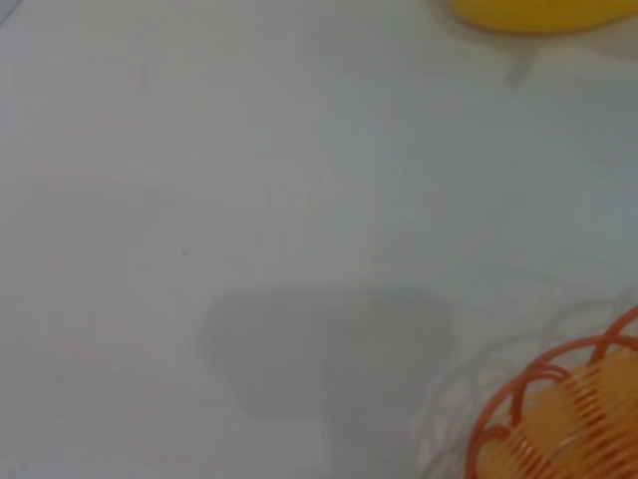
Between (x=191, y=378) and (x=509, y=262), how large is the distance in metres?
0.150

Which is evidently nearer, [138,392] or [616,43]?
[138,392]

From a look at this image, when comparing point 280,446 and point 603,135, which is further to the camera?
point 603,135

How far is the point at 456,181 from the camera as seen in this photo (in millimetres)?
303

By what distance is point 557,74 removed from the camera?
334 millimetres

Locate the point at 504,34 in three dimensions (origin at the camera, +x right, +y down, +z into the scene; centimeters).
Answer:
(11.2, -12.1, 35.6)

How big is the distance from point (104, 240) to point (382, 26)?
20.7cm

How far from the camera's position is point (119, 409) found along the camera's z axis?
26.2 centimetres

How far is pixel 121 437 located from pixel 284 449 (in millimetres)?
70

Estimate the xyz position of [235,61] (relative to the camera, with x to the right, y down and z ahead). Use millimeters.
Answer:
(-47, -110, 372)

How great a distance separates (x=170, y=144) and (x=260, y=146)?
5.2 cm

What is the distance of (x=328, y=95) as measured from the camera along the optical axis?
0.347 metres

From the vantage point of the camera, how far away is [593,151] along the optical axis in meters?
0.303

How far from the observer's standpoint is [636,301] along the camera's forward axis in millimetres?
258

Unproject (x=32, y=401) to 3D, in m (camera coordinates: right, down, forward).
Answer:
(-0.123, 0.070, 0.269)

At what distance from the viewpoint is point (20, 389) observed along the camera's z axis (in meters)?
0.273

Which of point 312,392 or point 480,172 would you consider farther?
point 480,172

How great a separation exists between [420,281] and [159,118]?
18.2 centimetres

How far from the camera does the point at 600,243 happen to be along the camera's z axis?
275 millimetres

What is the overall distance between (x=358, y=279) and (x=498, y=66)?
0.156 m

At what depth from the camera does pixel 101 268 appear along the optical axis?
0.992ft
